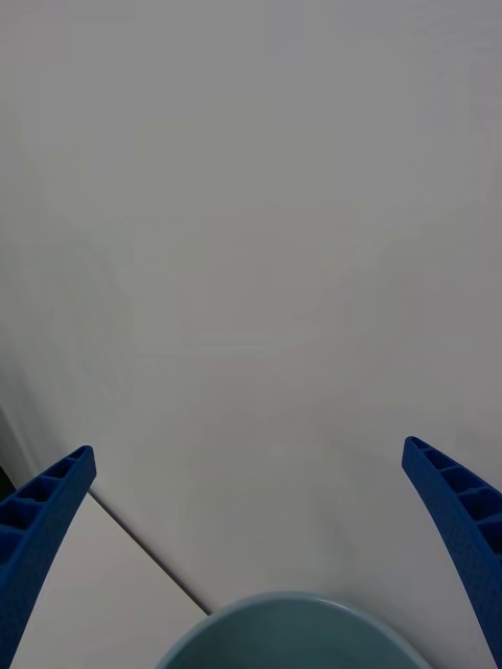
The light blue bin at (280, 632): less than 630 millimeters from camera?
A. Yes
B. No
A. Yes

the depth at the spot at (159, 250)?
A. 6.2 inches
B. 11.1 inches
B. 11.1 inches

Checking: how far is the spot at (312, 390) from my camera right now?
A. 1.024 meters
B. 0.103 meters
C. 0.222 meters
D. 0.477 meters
C. 0.222 meters

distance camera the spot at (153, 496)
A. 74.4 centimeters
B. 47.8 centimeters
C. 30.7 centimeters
B. 47.8 centimeters

